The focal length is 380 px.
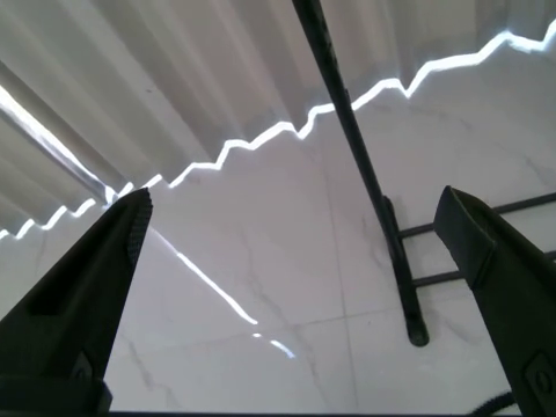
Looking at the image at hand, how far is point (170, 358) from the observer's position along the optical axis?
1042mm

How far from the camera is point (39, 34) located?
1.028 metres

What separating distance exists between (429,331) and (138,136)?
1.117m

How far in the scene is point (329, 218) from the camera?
1114mm

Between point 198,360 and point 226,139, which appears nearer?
point 198,360

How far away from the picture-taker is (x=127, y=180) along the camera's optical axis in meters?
1.529

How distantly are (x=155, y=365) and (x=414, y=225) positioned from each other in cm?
80.4

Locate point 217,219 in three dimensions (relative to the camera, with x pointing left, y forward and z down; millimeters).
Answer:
(208, 1290, 37)

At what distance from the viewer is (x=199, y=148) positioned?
1405 millimetres

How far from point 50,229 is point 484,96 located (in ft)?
5.678

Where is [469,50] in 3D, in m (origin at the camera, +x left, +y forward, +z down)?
(-0.603, 1.211, -0.499)

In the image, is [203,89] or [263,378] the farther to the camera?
[203,89]

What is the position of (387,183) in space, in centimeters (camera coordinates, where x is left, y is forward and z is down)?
(-31.5, 110.8, -7.2)

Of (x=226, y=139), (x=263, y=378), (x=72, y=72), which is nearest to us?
(x=263, y=378)

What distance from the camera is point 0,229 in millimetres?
1682

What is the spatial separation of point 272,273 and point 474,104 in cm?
78.5

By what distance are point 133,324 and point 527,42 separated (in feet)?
4.922

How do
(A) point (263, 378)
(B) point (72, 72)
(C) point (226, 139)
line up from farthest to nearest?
(C) point (226, 139), (B) point (72, 72), (A) point (263, 378)

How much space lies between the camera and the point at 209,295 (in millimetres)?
1121

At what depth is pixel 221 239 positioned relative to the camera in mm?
1230

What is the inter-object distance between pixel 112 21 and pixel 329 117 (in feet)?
2.418

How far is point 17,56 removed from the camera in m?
1.075

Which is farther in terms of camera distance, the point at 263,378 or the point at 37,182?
the point at 37,182
